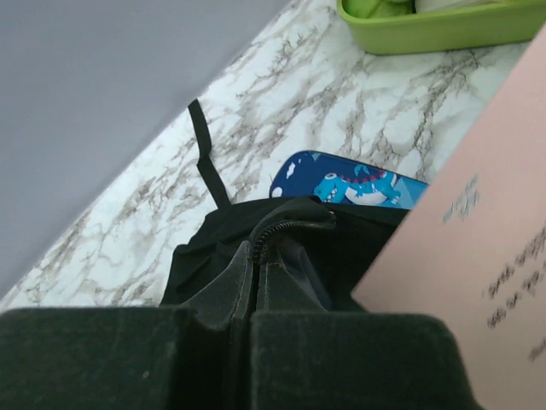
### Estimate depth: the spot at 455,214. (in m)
approximately 0.166 meters

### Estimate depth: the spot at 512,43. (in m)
approximately 0.465 meters

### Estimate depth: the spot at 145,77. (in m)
approximately 0.569 meters

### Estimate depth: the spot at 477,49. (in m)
approximately 0.480 meters

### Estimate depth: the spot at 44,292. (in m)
approximately 0.549 meters

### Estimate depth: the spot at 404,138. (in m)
approximately 0.454 meters

